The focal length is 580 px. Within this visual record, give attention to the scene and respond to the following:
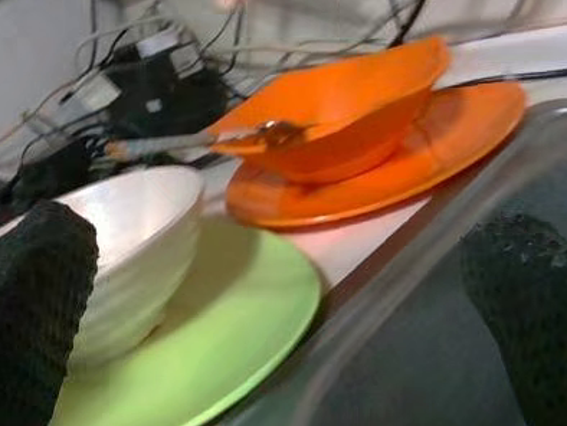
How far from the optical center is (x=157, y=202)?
1.109 ft

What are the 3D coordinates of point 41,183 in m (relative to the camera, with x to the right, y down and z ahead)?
(-0.239, -0.029, 0.553)

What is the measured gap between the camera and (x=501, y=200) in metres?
0.34

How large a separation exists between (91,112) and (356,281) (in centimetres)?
52.2

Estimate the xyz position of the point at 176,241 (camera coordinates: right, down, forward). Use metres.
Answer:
(-0.051, 0.013, 0.273)

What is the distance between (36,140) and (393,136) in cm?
57.4

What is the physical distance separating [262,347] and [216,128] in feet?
0.83

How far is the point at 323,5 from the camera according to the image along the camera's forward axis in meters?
0.60

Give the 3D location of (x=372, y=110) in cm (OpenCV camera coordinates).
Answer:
(5.3, -6.2, 34.8)

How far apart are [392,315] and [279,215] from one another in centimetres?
13.3

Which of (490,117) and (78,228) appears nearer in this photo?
(78,228)

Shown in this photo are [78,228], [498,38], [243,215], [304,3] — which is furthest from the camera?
[304,3]

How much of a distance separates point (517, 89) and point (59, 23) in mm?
647

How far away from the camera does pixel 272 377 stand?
251mm

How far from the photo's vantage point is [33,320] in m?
0.07

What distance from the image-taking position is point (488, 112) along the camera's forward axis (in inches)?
16.12

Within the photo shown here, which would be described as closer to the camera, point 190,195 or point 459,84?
point 190,195

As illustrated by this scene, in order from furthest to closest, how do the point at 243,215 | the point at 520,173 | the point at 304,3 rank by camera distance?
1. the point at 304,3
2. the point at 243,215
3. the point at 520,173

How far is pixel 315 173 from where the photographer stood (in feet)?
1.31

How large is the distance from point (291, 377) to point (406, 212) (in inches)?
5.56

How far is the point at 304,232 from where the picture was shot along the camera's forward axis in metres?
0.37

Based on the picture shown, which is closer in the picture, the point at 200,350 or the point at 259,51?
the point at 200,350

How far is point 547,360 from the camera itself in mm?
80
